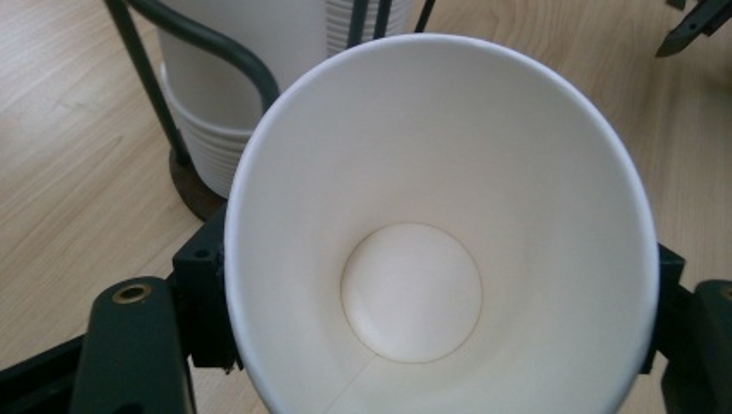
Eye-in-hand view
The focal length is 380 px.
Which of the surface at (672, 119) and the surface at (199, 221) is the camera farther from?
the surface at (672, 119)

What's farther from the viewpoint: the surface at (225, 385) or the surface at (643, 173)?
the surface at (643, 173)

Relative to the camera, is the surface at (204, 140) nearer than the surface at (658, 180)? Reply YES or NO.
YES

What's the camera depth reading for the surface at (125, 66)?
25.8 cm

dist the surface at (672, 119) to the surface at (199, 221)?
39.2 cm

